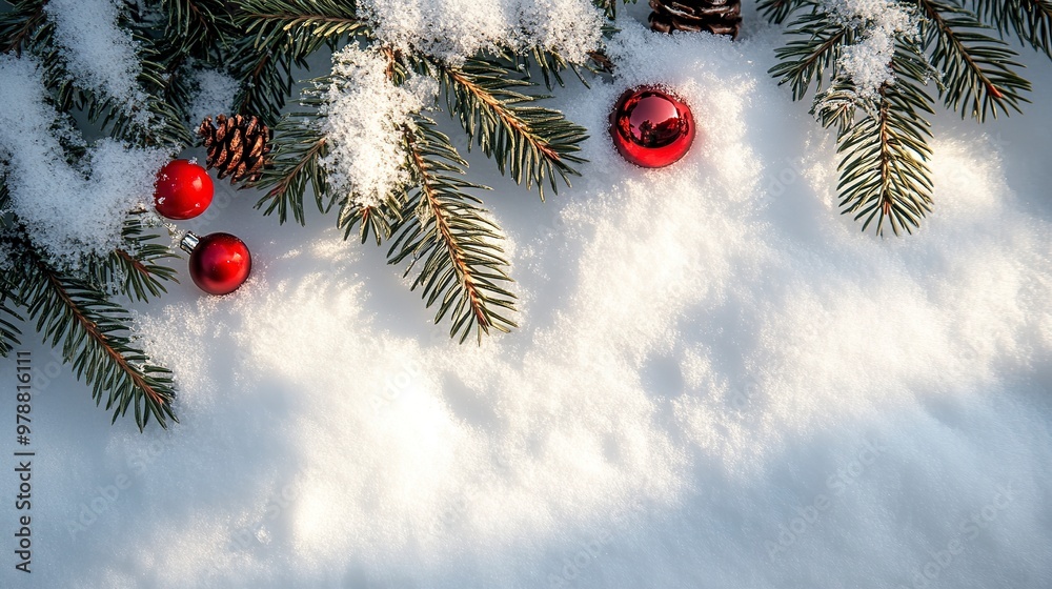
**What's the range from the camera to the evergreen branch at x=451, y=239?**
16.7 inches

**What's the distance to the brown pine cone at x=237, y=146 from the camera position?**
17.3 inches

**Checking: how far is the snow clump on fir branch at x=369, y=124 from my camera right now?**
16.0 inches

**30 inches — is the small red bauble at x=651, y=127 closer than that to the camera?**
yes

